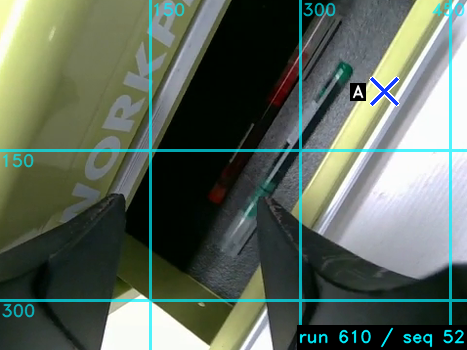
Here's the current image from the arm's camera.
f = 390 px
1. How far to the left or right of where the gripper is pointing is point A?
Right 8.9 cm.
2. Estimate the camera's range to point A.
17.7 cm.
